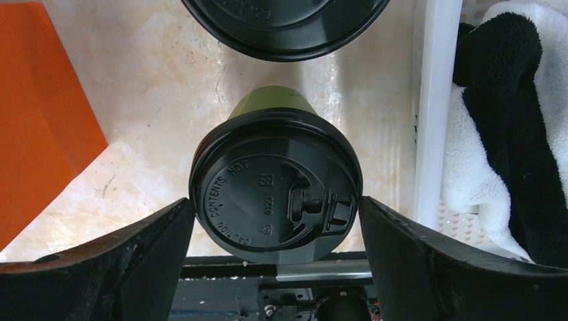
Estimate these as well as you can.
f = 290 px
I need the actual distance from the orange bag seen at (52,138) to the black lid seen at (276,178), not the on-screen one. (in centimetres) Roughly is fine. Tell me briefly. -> Somewhere around 16cm.
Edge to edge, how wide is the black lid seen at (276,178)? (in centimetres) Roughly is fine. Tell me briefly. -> 8cm or so.
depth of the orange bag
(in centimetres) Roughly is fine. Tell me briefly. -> I'd estimate 19cm.
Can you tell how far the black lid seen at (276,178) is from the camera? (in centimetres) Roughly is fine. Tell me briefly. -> 13cm or so.
